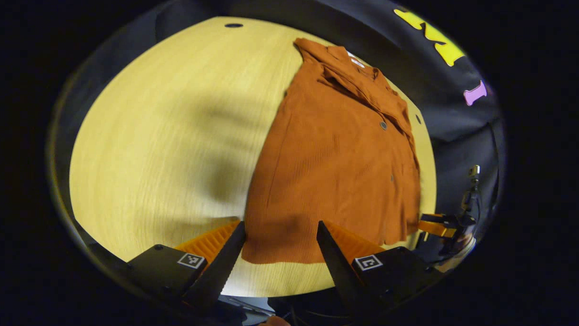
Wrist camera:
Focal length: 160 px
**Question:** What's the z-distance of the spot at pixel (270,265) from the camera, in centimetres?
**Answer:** About 13.1 cm.

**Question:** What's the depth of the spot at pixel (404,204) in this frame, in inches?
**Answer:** About 9.8 in.

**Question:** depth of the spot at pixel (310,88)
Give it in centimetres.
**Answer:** About 21.0 cm.

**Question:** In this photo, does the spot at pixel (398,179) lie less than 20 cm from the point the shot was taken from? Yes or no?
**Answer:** No.

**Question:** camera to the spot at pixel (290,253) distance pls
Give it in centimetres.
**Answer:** About 13.6 cm.

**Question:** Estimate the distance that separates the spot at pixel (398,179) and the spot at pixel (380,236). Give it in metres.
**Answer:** About 0.137 m.

